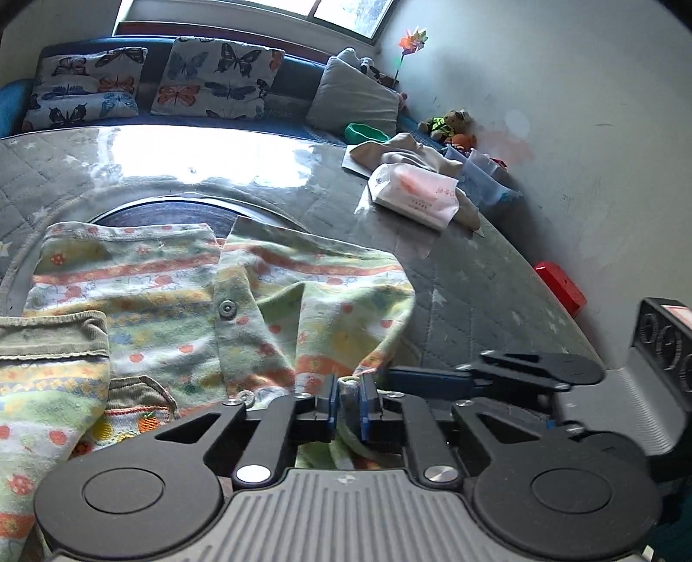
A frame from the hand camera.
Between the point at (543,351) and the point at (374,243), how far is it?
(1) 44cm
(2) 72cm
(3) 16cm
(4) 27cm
(4) 27cm

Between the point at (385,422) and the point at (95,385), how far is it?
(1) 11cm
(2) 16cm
(2) 16cm

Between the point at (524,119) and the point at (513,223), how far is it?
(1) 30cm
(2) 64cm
(2) 64cm

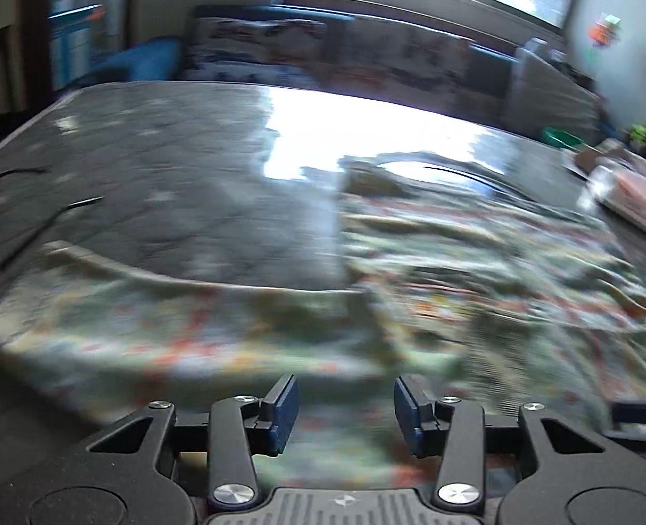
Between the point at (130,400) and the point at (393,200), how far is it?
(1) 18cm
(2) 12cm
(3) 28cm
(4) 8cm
(3) 28cm

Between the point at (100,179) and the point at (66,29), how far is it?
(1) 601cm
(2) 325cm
(2) 325cm

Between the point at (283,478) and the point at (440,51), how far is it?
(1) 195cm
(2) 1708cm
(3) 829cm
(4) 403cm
(1) 195cm

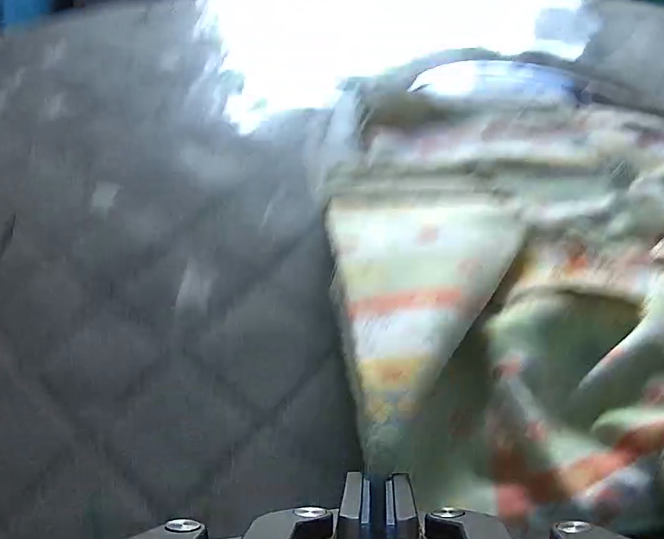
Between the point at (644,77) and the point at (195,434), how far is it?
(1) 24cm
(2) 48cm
(2) 48cm

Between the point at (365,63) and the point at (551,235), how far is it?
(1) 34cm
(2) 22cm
(2) 22cm

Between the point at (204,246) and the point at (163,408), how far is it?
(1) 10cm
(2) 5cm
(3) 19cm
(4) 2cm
(1) 10cm

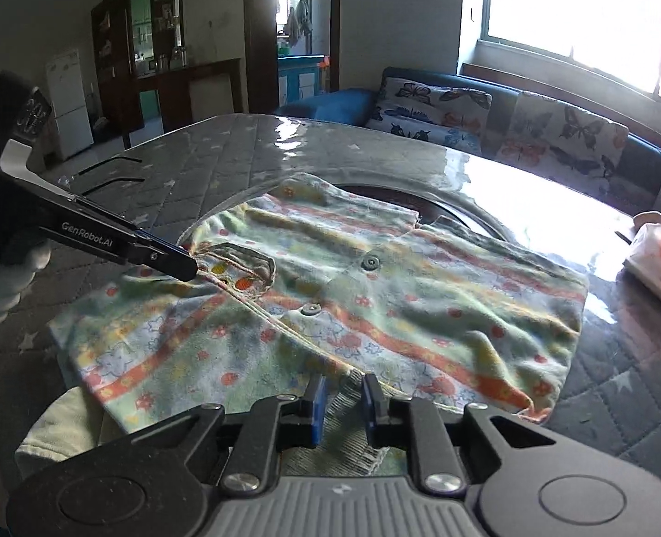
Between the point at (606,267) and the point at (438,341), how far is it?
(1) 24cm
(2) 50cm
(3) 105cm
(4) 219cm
(1) 24cm

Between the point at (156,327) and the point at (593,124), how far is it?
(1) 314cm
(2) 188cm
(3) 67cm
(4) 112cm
(2) 188cm

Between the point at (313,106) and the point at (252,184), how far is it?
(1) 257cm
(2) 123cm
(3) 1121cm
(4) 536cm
(2) 123cm

